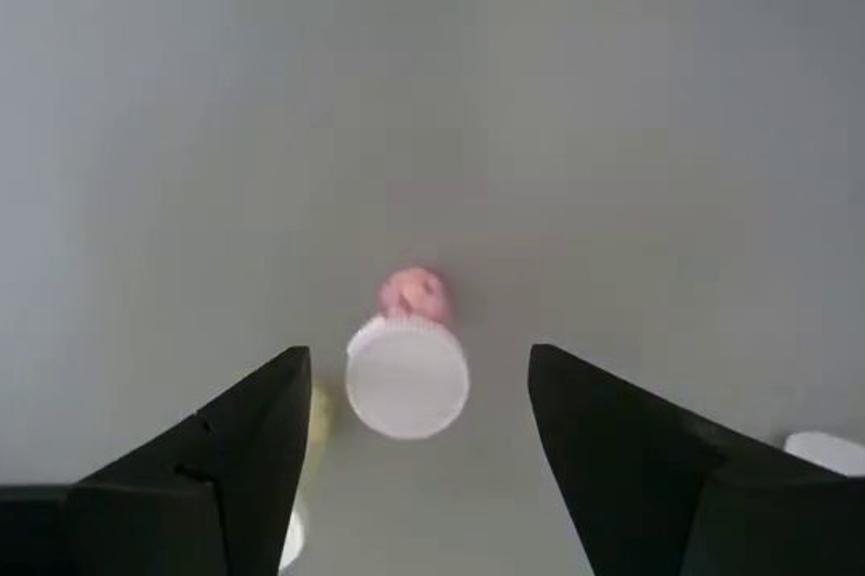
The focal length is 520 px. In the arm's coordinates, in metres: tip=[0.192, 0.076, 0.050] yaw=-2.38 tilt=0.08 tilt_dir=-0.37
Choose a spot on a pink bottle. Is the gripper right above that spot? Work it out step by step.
Pink bottle: at (407, 372)
Spot straight below the gripper: (434, 374)
Offset right in the image ≈ -0.006 m
Offset up in the image ≈ 0.000 m
Image right, in the arm's axes = (cos(yaw), sin(yaw)) = (cos(-2.38), sin(-2.38)) = (-0.724, -0.690)
Image up, in the arm's axes = (-sin(yaw), cos(yaw)) = (0.690, -0.724)
Move = offset right × image right + offset up × image up = -0.006 × (-0.724, -0.690) + 0.000 × (0.690, -0.724) = (0.004, 0.004) m
Target = tip + move = (0.192, 0.076) + (0.004, 0.004) = (0.196, 0.080) m
Length of the move = √(0.004² + 0.004²) = 0.006 m
Lined up (within 0.02 m)? 0.006 < 0.02, so yes
